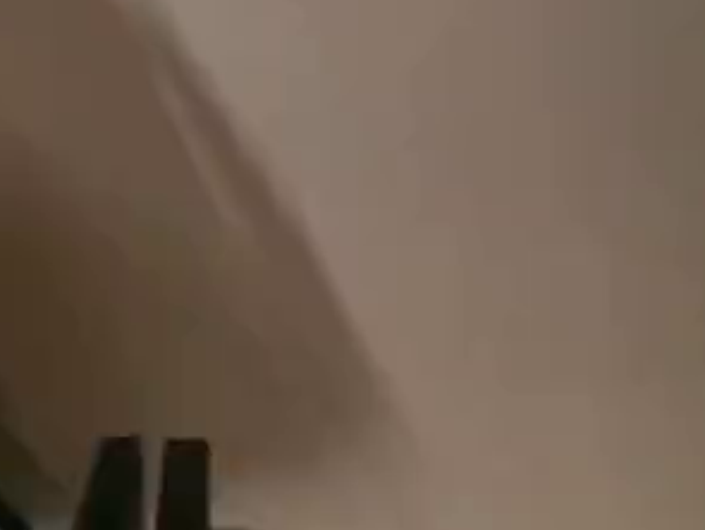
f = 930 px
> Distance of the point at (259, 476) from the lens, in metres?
0.461 metres
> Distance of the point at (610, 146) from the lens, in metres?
0.338 metres
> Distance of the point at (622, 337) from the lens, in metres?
0.390 metres
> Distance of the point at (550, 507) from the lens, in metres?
0.455 metres
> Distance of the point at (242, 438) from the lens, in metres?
0.446 metres
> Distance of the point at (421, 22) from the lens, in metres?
0.313 metres
